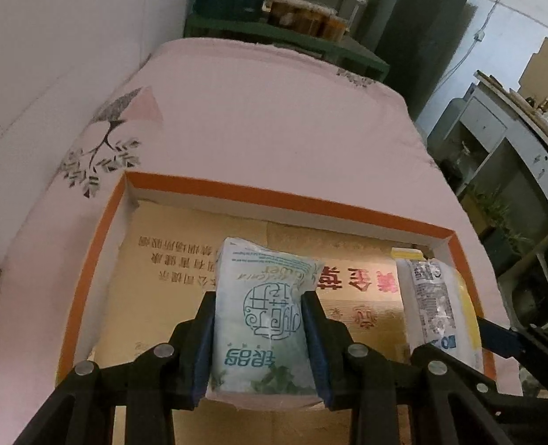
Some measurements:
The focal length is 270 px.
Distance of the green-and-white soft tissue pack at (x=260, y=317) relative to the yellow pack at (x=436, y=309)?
Just about 0.109 m.

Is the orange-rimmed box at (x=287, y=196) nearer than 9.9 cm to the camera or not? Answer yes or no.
No

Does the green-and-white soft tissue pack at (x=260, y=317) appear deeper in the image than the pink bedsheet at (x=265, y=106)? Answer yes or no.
No

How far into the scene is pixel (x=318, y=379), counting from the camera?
Close to 0.078 m.

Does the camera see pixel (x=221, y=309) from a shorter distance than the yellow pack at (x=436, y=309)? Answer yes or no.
Yes

